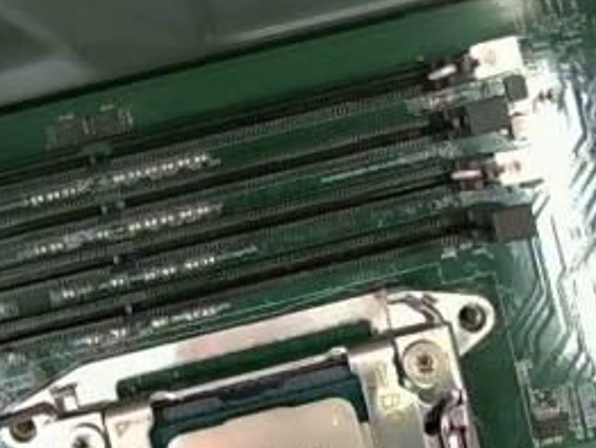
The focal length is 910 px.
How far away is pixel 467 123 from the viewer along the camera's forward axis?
17.2cm

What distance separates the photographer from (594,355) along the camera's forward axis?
0.19m

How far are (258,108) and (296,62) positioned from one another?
0.01 meters

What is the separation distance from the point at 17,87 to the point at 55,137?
0.51 inches

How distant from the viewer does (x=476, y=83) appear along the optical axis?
171mm

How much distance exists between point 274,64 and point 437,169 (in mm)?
39

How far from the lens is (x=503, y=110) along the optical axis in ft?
0.55

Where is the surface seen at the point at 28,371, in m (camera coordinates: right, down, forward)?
(-0.055, 0.030, 0.182)

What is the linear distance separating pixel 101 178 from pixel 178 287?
2.7 cm

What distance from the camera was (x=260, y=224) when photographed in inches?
7.14

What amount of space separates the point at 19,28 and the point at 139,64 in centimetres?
5.1

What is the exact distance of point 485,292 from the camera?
0.19m

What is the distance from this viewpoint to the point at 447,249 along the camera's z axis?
18.7 centimetres

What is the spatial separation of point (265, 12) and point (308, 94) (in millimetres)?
28

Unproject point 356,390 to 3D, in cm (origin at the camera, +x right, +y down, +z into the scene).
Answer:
(1.1, 3.3, 18.2)

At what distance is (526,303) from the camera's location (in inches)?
7.44

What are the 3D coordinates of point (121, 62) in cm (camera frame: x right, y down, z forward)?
(-3.3, -3.1, 16.8)

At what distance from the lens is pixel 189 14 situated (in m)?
0.14
